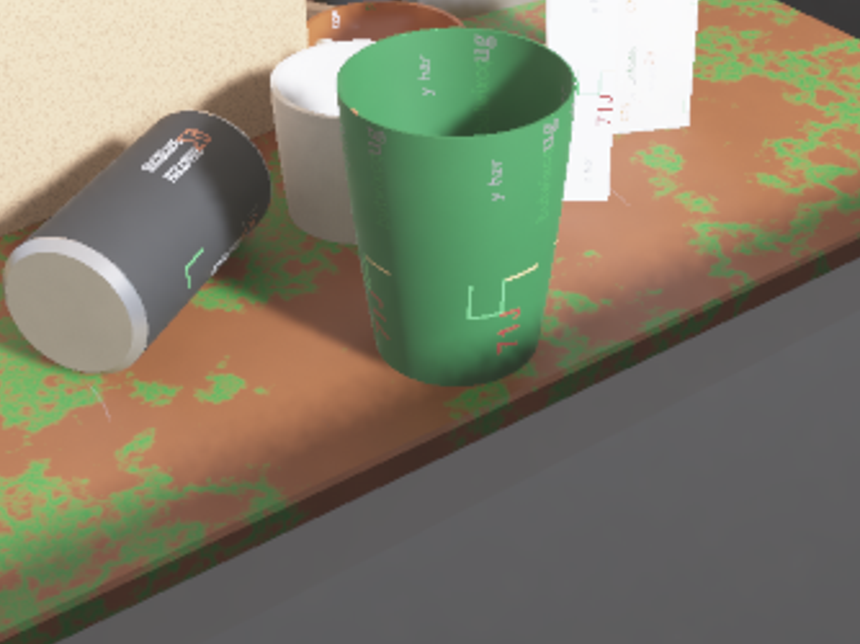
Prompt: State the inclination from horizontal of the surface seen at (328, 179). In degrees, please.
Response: 86°

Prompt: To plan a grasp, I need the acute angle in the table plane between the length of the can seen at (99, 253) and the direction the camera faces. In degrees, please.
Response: 22°

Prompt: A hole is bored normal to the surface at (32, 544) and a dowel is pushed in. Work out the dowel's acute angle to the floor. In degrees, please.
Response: 90°

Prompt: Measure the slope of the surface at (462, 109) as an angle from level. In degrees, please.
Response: 85°

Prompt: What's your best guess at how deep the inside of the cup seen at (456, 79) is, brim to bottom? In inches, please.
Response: 4.7 inches

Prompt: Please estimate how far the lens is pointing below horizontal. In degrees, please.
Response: 36°

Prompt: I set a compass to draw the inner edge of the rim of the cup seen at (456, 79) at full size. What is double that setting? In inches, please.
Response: 3.6 inches

